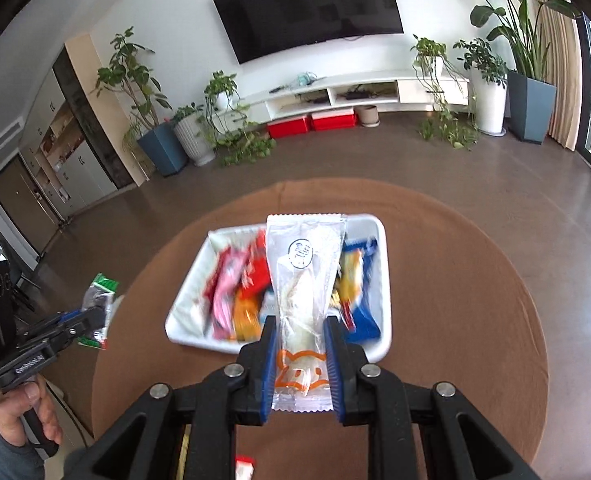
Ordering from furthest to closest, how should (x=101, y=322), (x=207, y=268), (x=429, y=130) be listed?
(x=429, y=130) → (x=207, y=268) → (x=101, y=322)

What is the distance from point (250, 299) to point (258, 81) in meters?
1.997

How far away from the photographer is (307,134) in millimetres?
1824

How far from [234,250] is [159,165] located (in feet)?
7.396

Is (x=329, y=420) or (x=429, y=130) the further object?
(x=429, y=130)

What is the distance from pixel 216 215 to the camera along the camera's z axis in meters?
0.476

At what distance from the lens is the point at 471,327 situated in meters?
0.196

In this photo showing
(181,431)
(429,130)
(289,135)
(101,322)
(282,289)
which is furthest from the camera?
(289,135)

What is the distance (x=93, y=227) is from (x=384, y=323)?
315.8 centimetres

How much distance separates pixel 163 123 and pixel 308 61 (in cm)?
131.4

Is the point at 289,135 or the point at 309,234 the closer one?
the point at 309,234

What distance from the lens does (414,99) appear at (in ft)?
4.431

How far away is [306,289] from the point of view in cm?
10.1

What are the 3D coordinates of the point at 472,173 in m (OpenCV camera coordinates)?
(0.931, -0.375, 1.048)

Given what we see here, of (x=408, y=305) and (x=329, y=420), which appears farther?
(x=408, y=305)

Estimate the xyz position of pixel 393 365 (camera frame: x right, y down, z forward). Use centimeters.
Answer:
(9.2, 11.6, 19.9)

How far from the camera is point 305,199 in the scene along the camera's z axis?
0.419 m

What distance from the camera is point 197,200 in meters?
1.600

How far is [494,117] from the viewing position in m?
1.178

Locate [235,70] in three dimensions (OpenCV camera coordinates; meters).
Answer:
(-0.488, -1.385, 1.646)

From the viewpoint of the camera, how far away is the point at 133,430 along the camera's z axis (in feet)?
0.127

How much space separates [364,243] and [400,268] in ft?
0.172

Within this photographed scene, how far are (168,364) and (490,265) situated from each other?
0.427m
